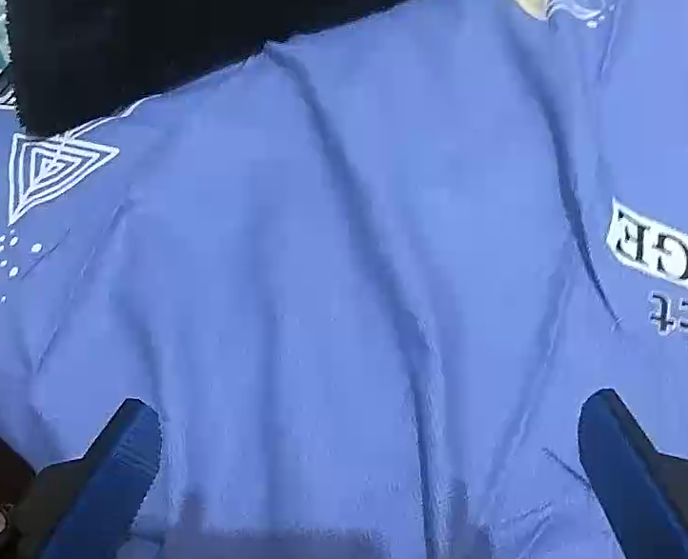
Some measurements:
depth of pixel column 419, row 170 29.0 centimetres from the camera.
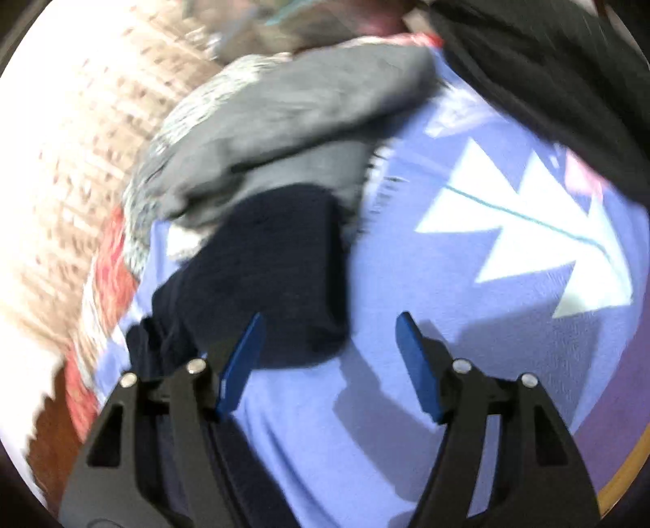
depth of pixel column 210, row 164 20.6 centimetres from the camera.
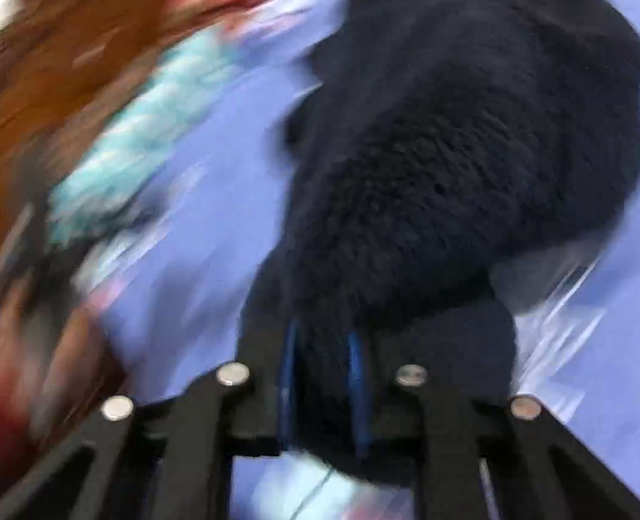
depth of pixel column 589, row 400 19.0 centimetres from the camera.
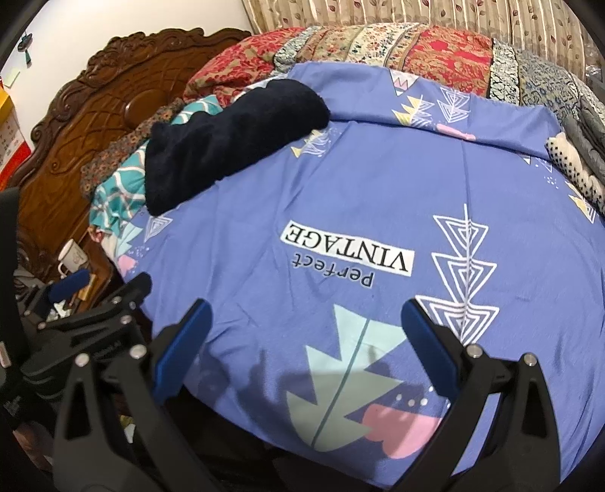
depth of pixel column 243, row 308 26.8 centimetres from the camera.
